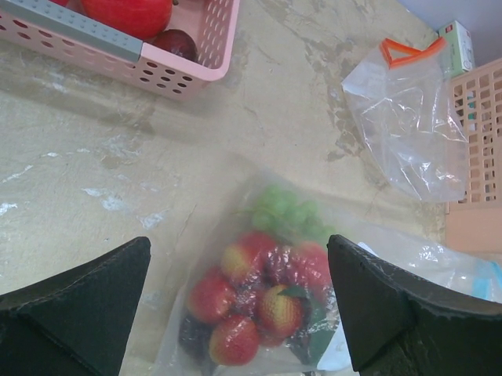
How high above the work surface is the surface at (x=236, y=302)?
Around 0.078 m

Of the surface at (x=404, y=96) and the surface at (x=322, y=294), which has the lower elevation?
The surface at (x=404, y=96)

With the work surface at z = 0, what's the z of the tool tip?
Around 0.155 m

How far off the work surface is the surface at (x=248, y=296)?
Around 0.081 m

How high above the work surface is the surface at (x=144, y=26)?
Around 0.049 m

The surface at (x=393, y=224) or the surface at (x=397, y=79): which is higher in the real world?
The surface at (x=397, y=79)

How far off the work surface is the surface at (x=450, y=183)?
Around 0.063 m

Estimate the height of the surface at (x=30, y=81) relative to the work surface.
Around 0.000 m

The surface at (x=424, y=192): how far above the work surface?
Around 0.066 m

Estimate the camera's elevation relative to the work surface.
Around 0.289 m

